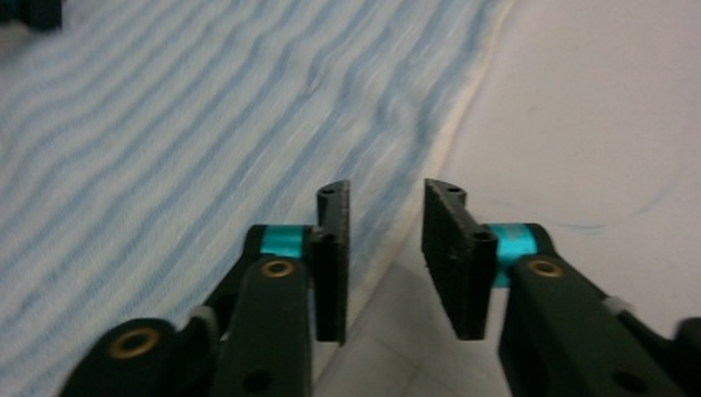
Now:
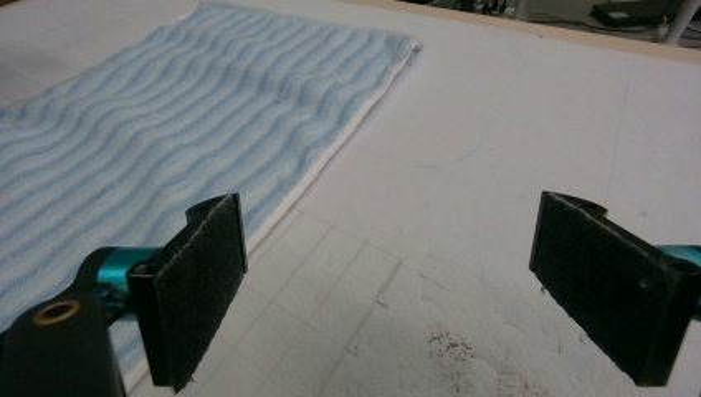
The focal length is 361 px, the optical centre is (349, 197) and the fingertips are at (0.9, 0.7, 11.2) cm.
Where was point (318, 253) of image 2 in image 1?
out of view
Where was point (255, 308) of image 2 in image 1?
out of view
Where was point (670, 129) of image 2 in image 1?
out of view
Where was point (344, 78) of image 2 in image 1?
[414, 35]
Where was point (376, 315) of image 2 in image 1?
out of view
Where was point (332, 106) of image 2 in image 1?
[402, 105]
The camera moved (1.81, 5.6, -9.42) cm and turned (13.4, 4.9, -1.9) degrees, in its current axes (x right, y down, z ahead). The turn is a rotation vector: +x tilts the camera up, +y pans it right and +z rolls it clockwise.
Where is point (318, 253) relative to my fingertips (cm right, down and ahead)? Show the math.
Same point in image 1: out of view, so can't triangulate
Depth by eye: about 17.1 cm
Right of the camera = (x - centre x) * depth / focal length = (318 - 349) * 17.1 / 361 = -1.5 cm
Down from the camera = (y - centre y) * depth / focal length = (253 - 197) * 17.1 / 361 = 2.7 cm
Offset = (right, down, depth) - fingertips = (-1.5, 2.7, 17.1) - (0.9, 0.7, 11.2) = (-2.4, 2.0, 5.9) cm
Between the fingers? no
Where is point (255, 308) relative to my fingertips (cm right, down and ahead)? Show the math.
Same point in image 1: out of view, so can't triangulate
Depth by eye: about 15.4 cm
Right of the camera = (x - centre x) * depth / focal length = (255 - 349) * 15.4 / 361 = -4.0 cm
Down from the camera = (y - centre y) * depth / focal length = (308 - 197) * 15.4 / 361 = 4.7 cm
Offset = (right, down, depth) - fingertips = (-4.0, 4.7, 15.4) - (0.9, 0.7, 11.2) = (-4.9, 4.0, 4.2) cm
Between the fingers? no
